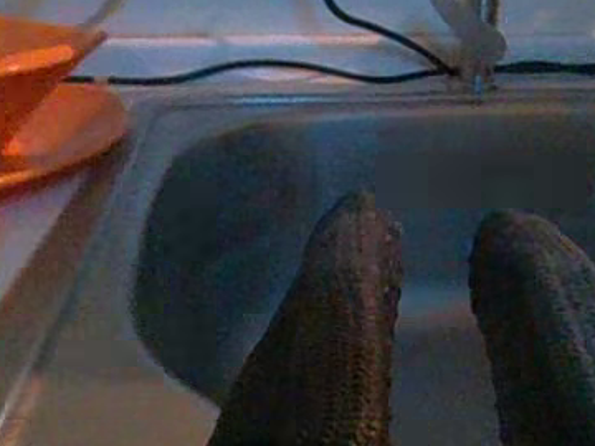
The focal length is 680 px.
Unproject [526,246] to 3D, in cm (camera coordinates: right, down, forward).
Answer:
(2.9, 0.3, 8.1)

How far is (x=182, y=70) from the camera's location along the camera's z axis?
1.750ft

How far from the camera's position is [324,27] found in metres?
0.53

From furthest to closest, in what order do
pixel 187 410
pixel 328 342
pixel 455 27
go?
pixel 455 27
pixel 187 410
pixel 328 342

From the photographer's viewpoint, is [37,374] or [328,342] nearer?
[328,342]

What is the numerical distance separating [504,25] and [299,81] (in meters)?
0.19

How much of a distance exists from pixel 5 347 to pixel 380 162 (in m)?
0.32

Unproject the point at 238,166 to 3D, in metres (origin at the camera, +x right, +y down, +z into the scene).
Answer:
(-0.037, -0.038, 0.443)

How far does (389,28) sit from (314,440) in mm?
505

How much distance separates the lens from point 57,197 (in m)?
0.32

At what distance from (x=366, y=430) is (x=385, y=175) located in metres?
0.43

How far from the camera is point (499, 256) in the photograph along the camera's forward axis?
8.5 cm

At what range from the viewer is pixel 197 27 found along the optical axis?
531 millimetres

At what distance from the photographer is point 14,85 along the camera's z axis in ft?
1.01

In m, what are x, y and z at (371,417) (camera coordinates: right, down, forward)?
(0.007, 0.018, 0.063)

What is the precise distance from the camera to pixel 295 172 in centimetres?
46.8

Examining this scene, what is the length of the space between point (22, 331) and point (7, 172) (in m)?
0.13

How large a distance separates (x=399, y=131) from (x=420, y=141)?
0.058ft

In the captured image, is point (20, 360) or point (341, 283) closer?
point (341, 283)

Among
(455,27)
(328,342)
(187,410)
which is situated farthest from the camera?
(455,27)

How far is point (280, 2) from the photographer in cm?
52.3

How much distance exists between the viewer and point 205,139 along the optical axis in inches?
16.49

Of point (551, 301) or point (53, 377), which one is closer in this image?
point (551, 301)
